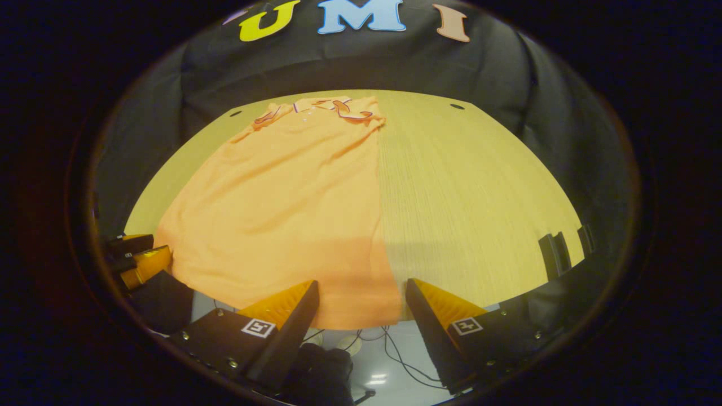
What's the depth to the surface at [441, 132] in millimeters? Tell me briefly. Estimated at 274 millimeters.
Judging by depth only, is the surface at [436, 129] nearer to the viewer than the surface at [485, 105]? Yes
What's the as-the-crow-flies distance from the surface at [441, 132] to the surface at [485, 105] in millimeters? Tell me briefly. Straight line: 524 millimeters.
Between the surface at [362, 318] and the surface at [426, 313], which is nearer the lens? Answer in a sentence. The surface at [426, 313] sits closer.
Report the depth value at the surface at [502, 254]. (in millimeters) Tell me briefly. Maybe 137 millimeters.
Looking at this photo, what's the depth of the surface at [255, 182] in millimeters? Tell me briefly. Approximately 192 millimeters.
